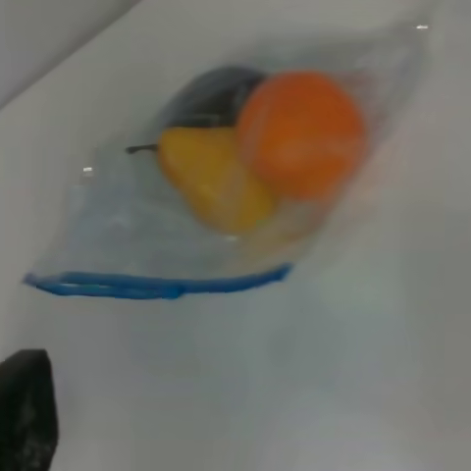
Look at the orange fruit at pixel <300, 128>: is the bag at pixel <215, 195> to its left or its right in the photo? Left
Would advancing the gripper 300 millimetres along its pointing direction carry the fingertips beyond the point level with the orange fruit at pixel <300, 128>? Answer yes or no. Yes
